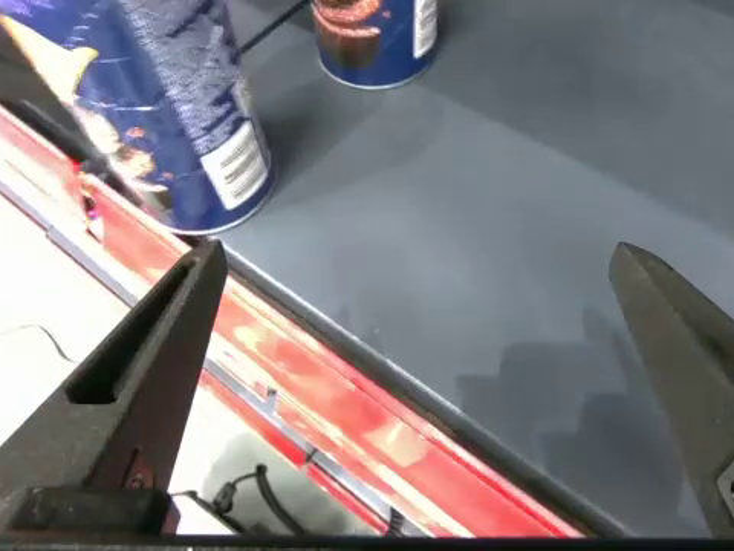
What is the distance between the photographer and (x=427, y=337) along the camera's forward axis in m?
0.194

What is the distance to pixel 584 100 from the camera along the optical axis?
25.2cm

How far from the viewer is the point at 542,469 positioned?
16.9cm

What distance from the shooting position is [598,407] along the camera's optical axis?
0.177 m

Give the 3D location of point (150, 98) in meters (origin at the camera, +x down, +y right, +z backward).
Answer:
(-0.056, -0.068, -0.161)

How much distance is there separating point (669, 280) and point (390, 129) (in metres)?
0.172

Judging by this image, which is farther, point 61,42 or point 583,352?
point 583,352

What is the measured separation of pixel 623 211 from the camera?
21.8cm

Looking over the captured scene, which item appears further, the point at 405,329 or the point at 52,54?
the point at 405,329

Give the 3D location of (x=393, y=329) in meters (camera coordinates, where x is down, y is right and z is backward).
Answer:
(0.021, 0.011, -0.196)

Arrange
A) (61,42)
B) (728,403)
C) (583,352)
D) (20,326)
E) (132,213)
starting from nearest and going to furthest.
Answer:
1. (728,403)
2. (61,42)
3. (583,352)
4. (132,213)
5. (20,326)

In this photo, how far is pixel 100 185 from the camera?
0.794 ft

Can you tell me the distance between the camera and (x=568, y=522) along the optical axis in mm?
162

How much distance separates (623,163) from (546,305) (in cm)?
8.6

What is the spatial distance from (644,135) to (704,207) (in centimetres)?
4.5

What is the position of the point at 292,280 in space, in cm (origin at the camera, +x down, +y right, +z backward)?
(0.3, -3.0, -20.9)

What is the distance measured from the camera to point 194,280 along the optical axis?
0.103 metres

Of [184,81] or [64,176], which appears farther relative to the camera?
[64,176]

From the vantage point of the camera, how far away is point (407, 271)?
0.209m

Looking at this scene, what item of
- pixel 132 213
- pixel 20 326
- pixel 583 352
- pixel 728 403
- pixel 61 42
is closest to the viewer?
pixel 728 403

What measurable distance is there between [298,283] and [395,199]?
58 millimetres

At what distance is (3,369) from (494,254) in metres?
1.360

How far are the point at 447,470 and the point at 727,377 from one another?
0.114m
